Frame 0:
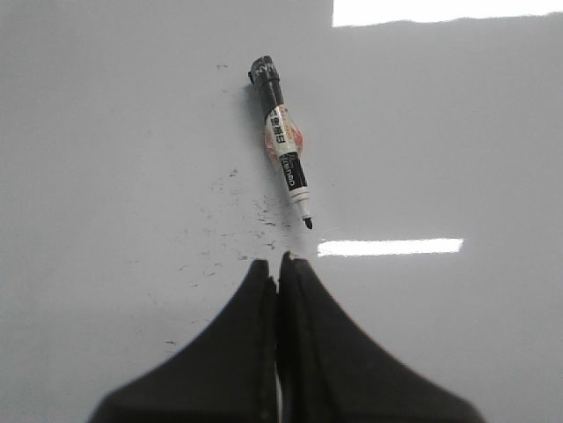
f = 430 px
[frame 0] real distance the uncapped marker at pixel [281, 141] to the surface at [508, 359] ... 22.8 centimeters.
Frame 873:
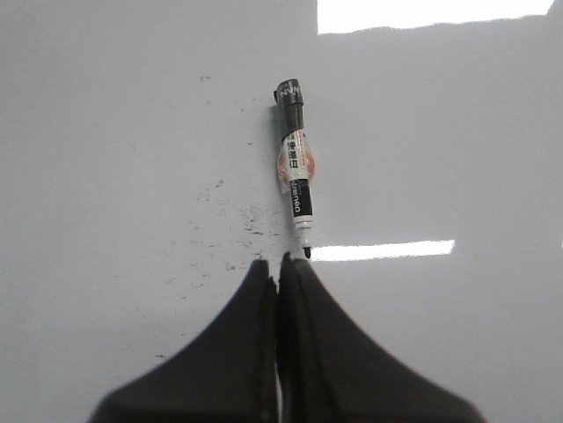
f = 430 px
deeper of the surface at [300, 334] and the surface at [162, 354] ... The surface at [162, 354].
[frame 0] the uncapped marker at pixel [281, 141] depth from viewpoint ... 32.3 centimeters.
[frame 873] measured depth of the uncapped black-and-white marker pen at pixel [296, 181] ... 32.0 centimeters.
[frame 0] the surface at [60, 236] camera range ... 34.0 centimeters.
